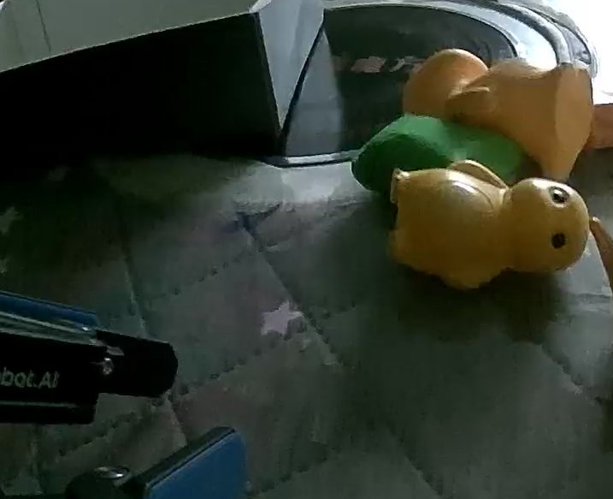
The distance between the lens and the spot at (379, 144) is 258 mm.
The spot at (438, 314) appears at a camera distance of 215 mm.
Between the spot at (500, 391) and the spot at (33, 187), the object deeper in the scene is the spot at (33, 187).
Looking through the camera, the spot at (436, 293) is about 224 mm away.
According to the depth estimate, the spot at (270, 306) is 236 mm from the camera.
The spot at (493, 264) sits 208 mm from the camera.
